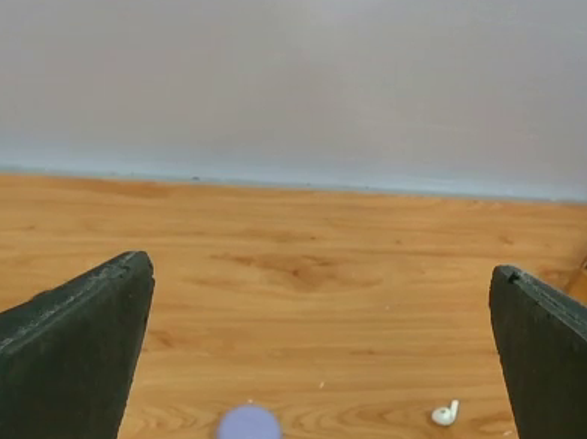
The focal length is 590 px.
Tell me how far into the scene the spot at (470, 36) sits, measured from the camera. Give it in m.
Around 0.687 m.
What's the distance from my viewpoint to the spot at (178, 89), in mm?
Around 679 mm.
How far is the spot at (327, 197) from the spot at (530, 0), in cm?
Around 33.7 cm.
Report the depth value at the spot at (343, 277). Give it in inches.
Around 24.8 in.
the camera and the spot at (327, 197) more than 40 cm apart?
Yes.
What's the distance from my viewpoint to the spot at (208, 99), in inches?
Around 27.2 in.
